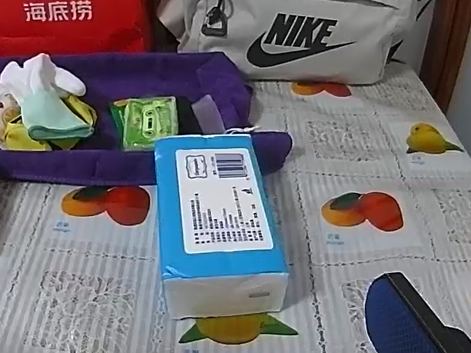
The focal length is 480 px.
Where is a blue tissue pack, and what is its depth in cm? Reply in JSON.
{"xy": [218, 215], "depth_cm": 35.2}
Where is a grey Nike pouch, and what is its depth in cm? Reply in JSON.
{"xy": [299, 23], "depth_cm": 57.8}
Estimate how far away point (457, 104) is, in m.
0.718
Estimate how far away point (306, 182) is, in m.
0.467
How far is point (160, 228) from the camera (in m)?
0.348
